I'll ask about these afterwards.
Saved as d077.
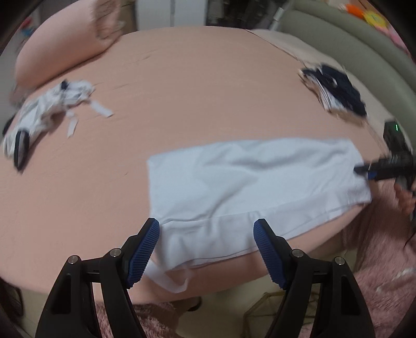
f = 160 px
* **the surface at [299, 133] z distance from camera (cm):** 29
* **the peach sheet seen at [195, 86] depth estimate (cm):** 34
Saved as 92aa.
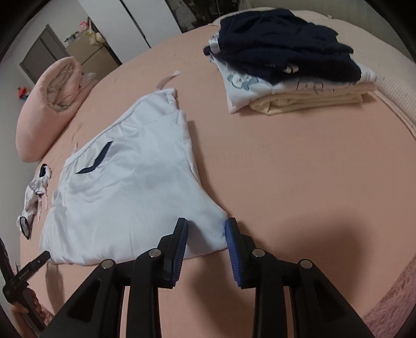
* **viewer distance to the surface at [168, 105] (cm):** 23
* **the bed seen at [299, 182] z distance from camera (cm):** 14
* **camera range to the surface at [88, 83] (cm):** 78
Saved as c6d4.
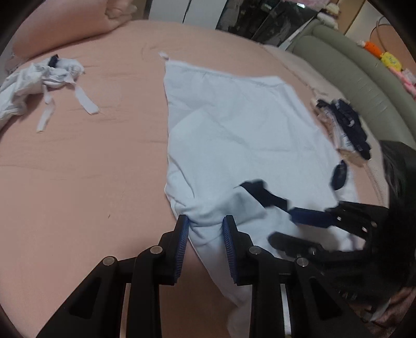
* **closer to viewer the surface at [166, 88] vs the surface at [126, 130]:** surface at [126, 130]
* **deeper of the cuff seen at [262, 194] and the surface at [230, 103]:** surface at [230, 103]
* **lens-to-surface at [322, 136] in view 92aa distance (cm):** 15
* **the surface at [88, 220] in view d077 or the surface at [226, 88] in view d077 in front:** surface at [88, 220] in view d077
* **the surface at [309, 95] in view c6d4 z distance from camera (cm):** 52
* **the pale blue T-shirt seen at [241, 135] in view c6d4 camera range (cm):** 22
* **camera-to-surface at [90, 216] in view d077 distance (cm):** 18
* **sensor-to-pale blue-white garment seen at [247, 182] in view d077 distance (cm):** 21
